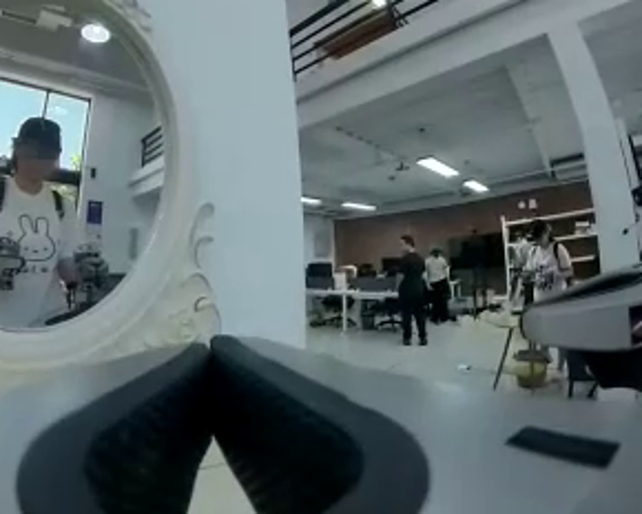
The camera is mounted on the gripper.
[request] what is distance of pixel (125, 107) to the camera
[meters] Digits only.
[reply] 0.468
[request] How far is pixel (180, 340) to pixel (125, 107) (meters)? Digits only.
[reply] 0.414
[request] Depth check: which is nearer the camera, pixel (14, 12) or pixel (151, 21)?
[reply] pixel (14, 12)
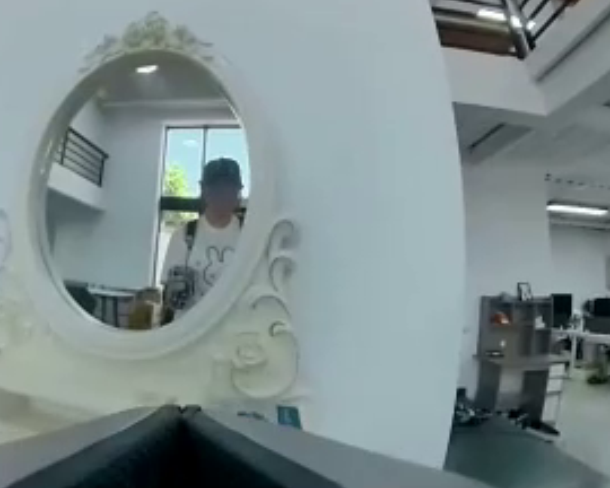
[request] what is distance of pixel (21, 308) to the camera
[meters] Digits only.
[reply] 0.501
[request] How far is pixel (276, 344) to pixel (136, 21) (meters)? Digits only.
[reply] 0.698
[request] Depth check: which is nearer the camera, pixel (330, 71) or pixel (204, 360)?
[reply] pixel (204, 360)
